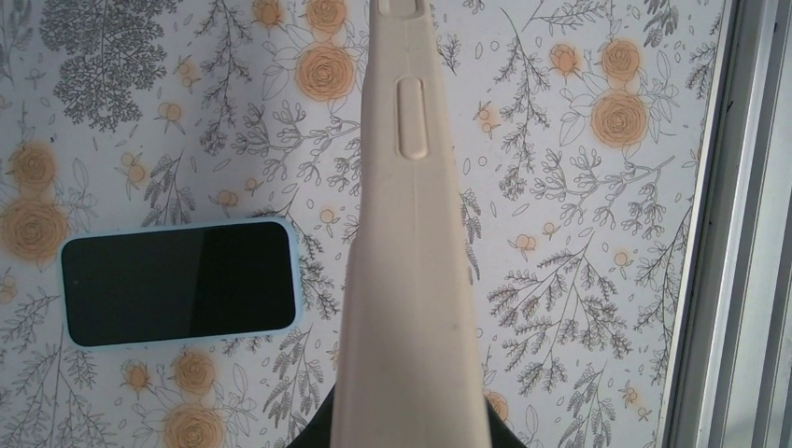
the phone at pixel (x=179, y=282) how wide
73 millimetres
